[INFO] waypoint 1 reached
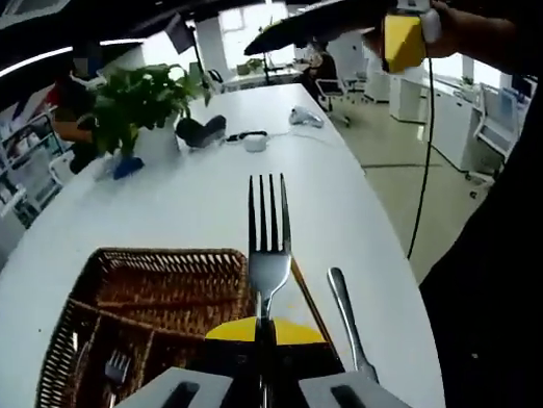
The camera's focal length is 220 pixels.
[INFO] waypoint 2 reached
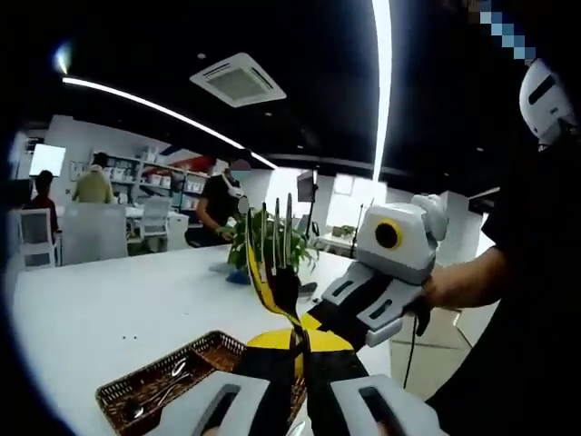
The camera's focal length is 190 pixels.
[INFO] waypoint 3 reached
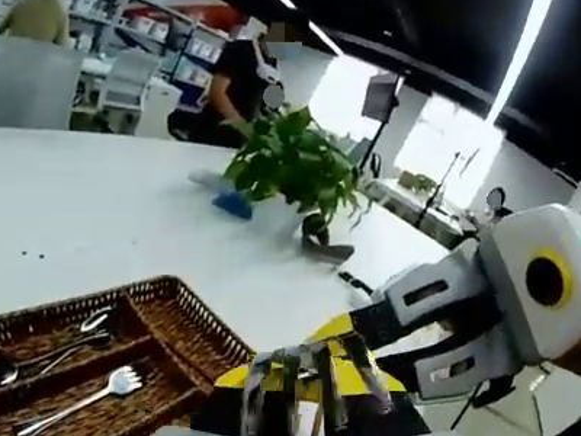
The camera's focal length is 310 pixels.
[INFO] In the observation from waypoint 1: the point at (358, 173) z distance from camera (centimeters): 41.0
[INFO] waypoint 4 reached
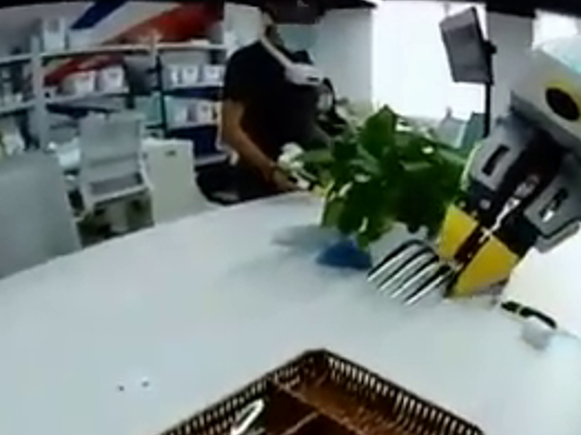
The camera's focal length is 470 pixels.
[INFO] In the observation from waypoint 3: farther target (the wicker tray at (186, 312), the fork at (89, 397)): wicker tray
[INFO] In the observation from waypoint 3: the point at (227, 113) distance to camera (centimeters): 138.7
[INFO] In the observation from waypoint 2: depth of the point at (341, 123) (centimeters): 292.3
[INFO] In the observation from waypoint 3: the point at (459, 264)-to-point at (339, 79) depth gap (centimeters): 538.1
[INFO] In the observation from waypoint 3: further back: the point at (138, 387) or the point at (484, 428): point at (484, 428)
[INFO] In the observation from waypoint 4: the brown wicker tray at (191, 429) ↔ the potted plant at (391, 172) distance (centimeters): 57.1
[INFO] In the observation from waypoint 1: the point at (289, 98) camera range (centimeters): 105.6
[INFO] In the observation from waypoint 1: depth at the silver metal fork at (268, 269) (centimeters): 13.2
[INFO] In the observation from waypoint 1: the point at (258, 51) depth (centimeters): 16.9
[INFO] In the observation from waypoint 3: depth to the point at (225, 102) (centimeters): 136.9
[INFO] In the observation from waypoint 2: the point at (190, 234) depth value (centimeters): 158.9
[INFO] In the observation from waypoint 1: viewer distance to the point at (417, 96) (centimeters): 240.6
